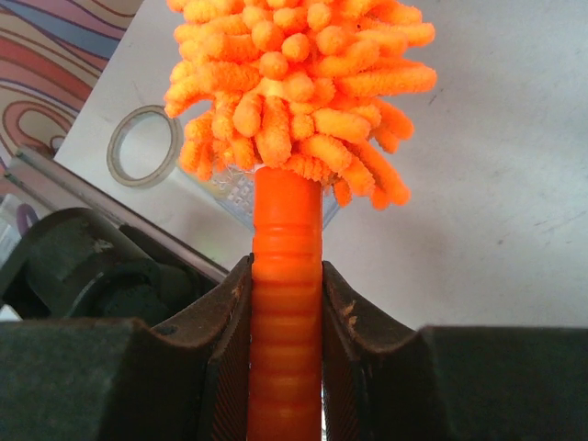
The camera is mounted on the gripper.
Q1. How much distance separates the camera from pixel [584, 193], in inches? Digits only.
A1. 10.1

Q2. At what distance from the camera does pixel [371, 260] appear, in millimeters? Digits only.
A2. 294

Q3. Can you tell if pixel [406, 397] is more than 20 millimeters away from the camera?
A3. yep

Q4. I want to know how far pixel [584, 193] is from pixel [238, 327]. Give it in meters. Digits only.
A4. 0.284

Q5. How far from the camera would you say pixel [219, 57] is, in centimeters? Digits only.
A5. 10.4

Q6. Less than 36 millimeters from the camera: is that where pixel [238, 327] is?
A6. nope

